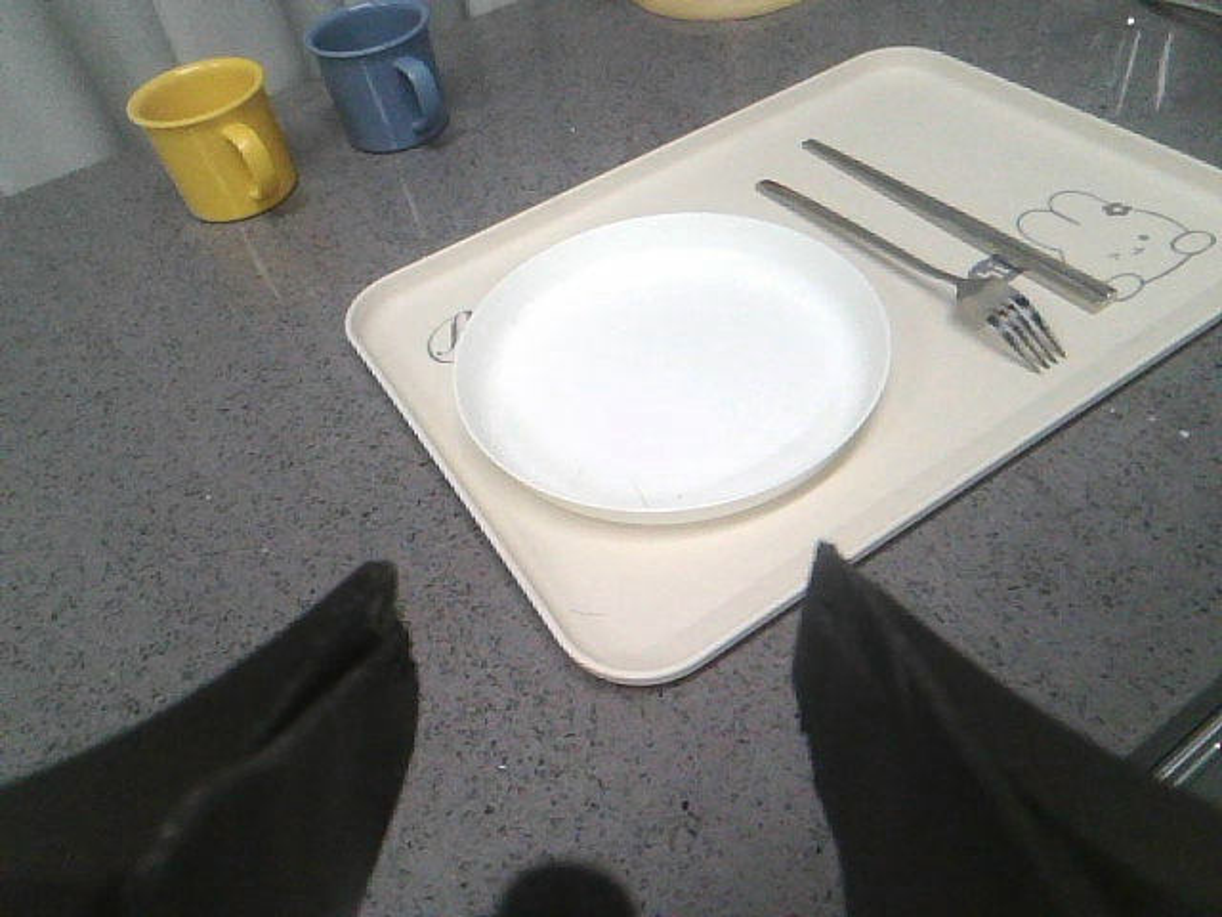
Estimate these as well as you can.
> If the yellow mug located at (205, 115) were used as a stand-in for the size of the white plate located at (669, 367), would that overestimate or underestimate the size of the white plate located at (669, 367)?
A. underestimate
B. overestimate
A. underestimate
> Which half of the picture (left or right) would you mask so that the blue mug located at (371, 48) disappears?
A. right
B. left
B. left
